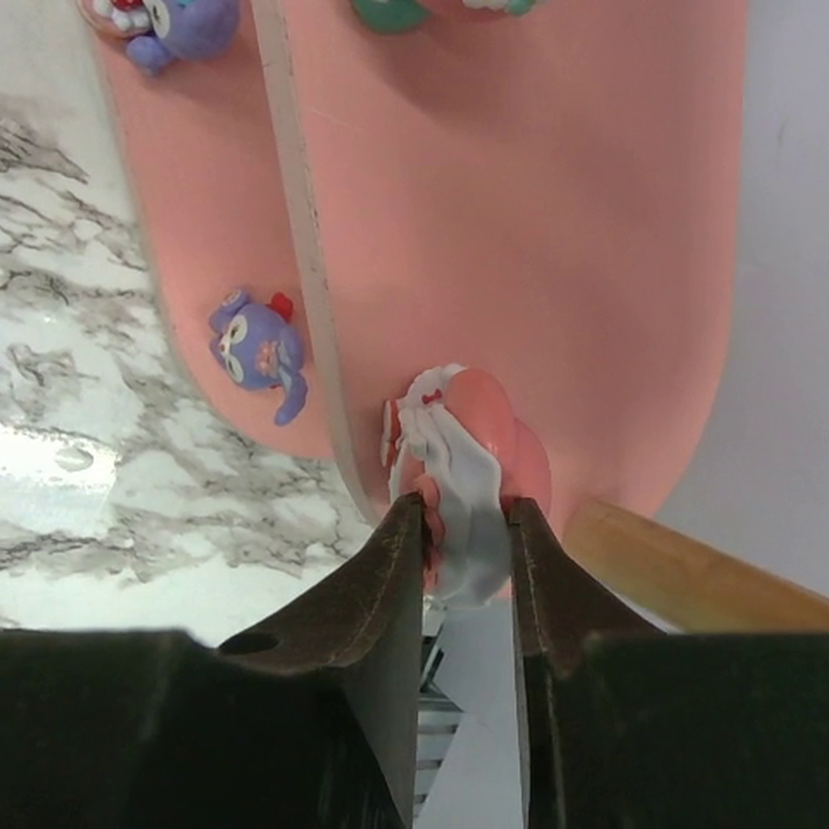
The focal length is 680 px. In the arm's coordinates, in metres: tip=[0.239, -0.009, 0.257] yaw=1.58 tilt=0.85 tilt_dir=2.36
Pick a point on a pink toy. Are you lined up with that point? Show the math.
Pink toy: pixel (456, 448)
Spot straight below the gripper: (471, 507)
Offset right in the image ≈ -0.002 m
Offset up in the image ≈ 0.014 m
Image right, in the arm's axes = (cos(yaw), sin(yaw)) = (cos(1.58), sin(1.58)) = (-0.009, 1.000)
Image up, in the arm's axes = (-sin(yaw), cos(yaw)) = (-1.000, -0.009)
Move = offset right × image right + offset up × image up = -0.002 × (-0.009, 1.000) + 0.014 × (-1.000, -0.009) = (-0.014, -0.002) m
Target = tip + move = (0.239, -0.009) + (-0.014, -0.002) = (0.225, -0.011) m
Length of the move = √((-0.014)² + (-0.002)²) = 0.014 m
Lined up (within 0.02 m)? 0.014 < 0.02, so yes
